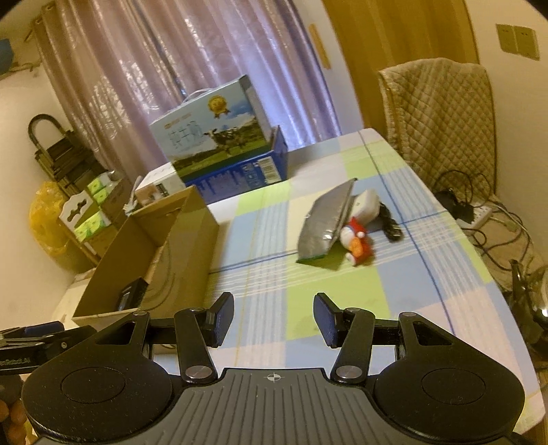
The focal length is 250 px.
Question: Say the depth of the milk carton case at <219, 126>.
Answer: about 0.580 meters

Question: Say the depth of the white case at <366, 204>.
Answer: about 0.407 meters

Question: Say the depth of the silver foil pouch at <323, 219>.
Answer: about 0.431 meters

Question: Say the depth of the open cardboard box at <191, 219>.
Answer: about 0.499 meters

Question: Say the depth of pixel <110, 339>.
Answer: about 0.066 meters

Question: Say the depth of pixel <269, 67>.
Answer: about 1.251 meters

